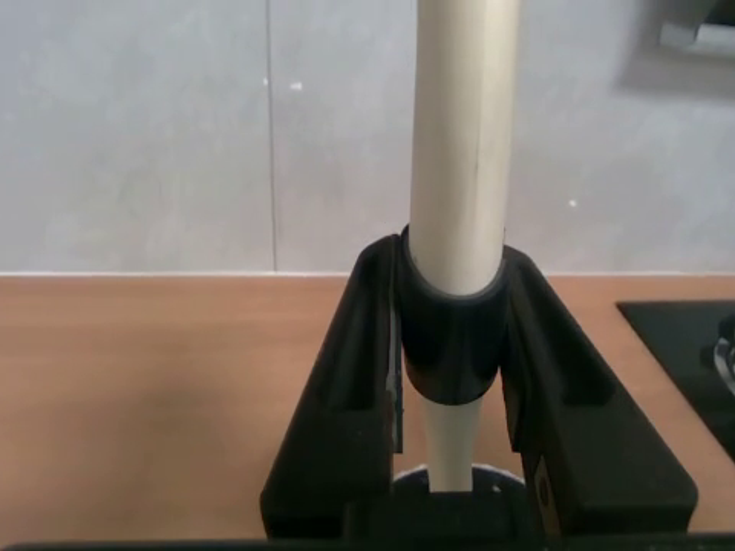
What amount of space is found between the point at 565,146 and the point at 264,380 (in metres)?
0.51

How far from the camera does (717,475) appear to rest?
0.51 m

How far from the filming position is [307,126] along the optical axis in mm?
631

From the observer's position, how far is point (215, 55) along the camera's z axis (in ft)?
1.87

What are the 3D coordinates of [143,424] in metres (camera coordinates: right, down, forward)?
(-0.215, 0.144, 0.496)

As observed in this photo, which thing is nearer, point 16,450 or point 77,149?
point 16,450

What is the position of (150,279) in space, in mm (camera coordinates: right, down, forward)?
(-279, 5, 670)

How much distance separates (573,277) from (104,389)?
26.63 inches

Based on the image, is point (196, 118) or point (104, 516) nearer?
point (104, 516)

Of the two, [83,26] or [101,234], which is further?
[101,234]

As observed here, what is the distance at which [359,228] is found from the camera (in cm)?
73.1

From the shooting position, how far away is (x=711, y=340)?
2.204 ft

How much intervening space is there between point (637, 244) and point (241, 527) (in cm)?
71.3

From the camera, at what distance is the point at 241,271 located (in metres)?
0.74

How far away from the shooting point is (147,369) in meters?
0.55

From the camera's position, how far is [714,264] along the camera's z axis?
0.82 m

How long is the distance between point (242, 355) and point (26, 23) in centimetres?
40.1
